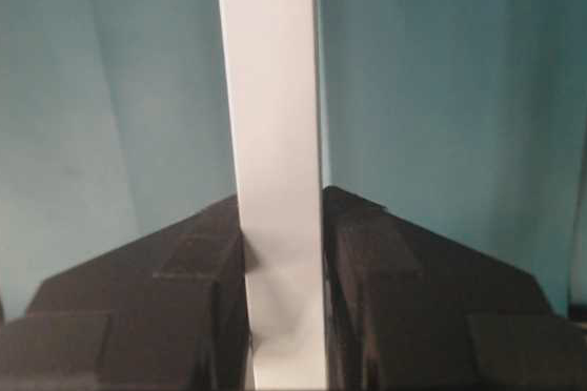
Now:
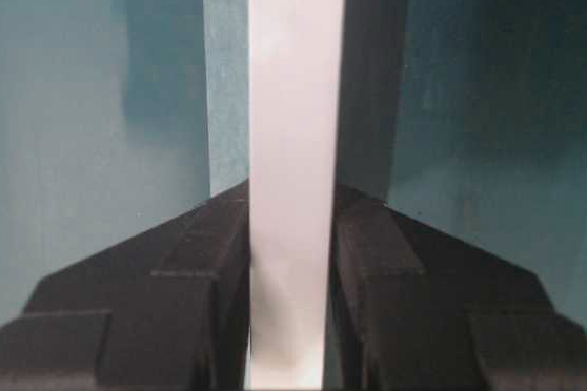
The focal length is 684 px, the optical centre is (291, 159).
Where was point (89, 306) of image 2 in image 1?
on the gripper
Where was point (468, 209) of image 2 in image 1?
out of view
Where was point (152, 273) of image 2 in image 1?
on the gripper
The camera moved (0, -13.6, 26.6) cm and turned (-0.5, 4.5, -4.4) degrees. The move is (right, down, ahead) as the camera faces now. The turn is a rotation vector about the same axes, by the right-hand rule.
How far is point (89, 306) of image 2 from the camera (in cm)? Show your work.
Same point in image 1: it moves with the camera, so can't triangulate
Estimated depth ~ 8.2 cm
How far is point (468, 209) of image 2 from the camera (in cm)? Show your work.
Same point in image 1: out of view, so can't triangulate
Estimated depth ~ 17.4 cm
